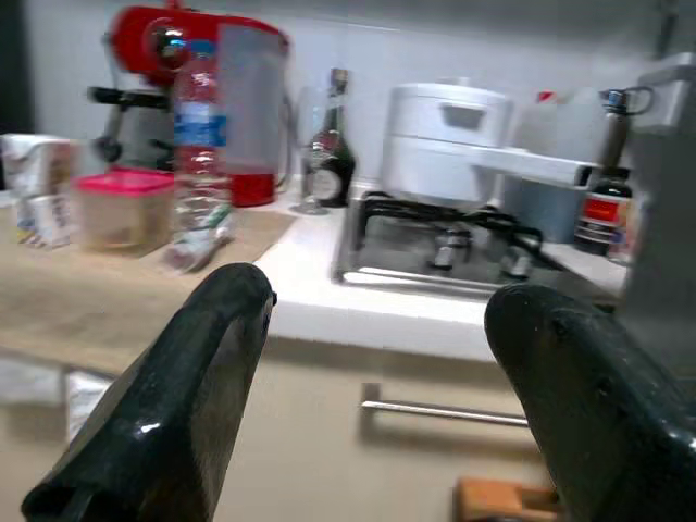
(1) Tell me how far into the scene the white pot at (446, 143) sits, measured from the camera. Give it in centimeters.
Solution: 59.8 cm
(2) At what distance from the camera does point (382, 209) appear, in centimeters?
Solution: 61.4 cm
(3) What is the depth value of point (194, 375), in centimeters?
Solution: 6.1 cm
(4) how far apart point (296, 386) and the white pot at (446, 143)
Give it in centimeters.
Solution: 38.6 cm
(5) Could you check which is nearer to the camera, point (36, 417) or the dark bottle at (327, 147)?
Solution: point (36, 417)
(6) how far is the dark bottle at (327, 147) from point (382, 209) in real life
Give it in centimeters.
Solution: 17.0 cm
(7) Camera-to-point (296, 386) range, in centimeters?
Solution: 38.5 cm
